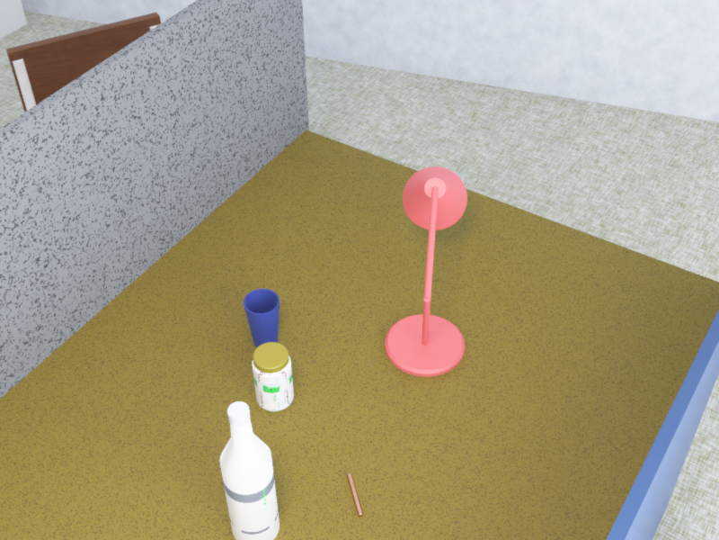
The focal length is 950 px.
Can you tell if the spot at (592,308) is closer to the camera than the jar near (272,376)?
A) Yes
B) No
B
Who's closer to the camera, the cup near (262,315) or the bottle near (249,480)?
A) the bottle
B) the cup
A
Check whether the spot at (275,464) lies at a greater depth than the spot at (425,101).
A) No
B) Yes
A
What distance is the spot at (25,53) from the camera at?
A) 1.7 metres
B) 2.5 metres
B
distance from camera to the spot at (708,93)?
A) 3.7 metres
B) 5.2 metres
A
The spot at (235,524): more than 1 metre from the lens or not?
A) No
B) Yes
B
